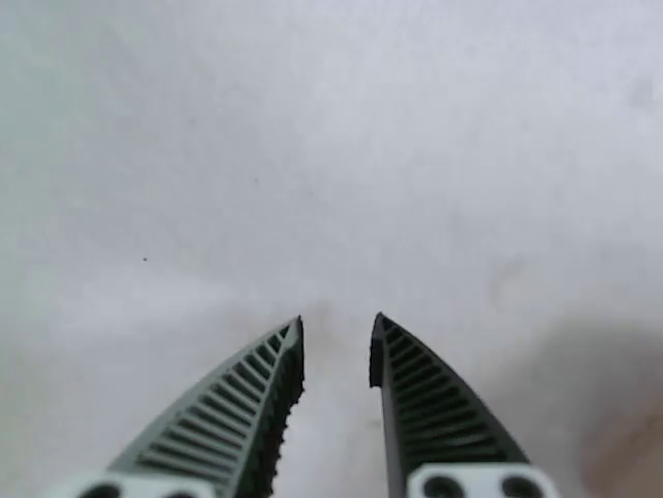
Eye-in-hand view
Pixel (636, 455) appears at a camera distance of 15 centimeters.
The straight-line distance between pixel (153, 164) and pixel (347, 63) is 6 centimeters.
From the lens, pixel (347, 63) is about 12 centimeters away.
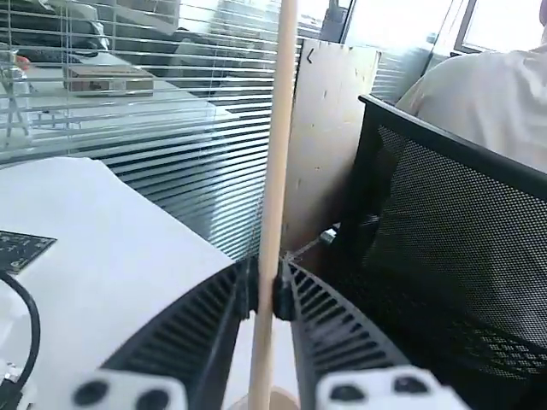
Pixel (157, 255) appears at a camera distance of 46 centimeters.
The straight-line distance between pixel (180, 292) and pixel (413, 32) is 129 centimeters.
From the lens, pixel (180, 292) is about 42 centimeters away.
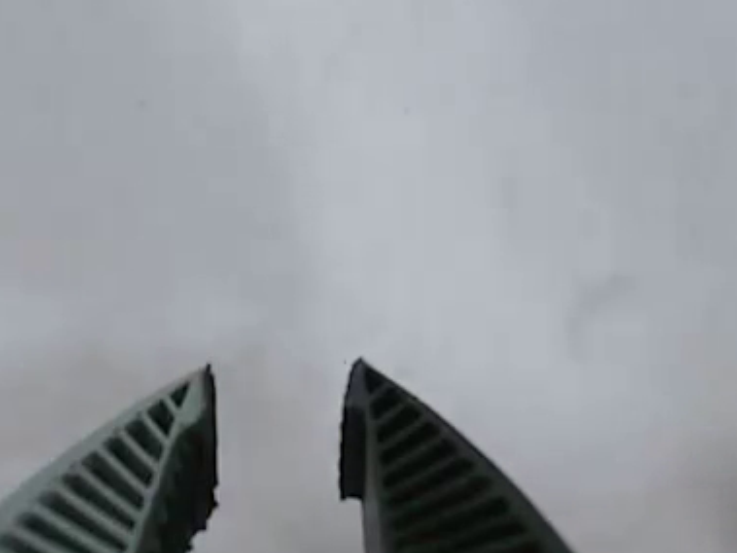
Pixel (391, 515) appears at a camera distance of 10 centimeters.
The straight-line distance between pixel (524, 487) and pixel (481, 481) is 5 centimeters.
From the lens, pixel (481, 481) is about 10 centimeters away.
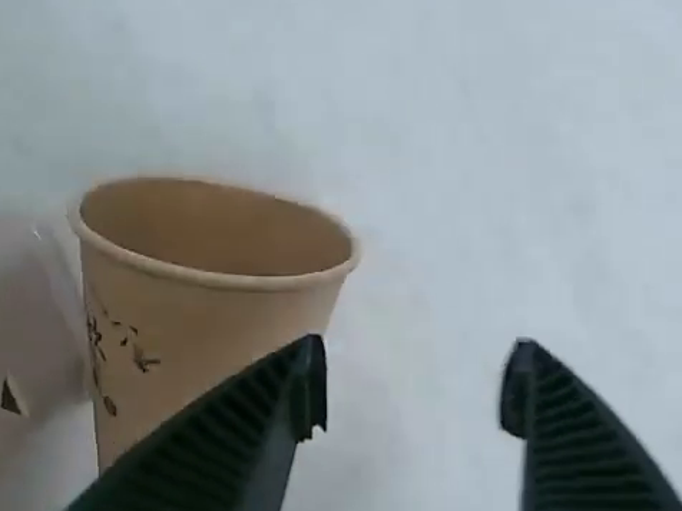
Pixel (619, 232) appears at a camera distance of 21 centimeters.
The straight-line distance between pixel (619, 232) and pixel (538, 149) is 4 centimeters.
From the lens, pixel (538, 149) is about 21 centimeters away.
